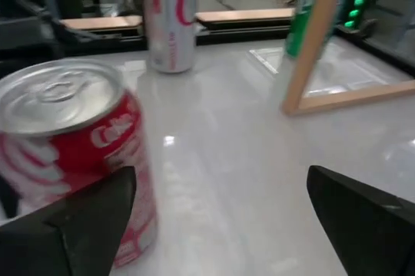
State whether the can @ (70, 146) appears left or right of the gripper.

Left

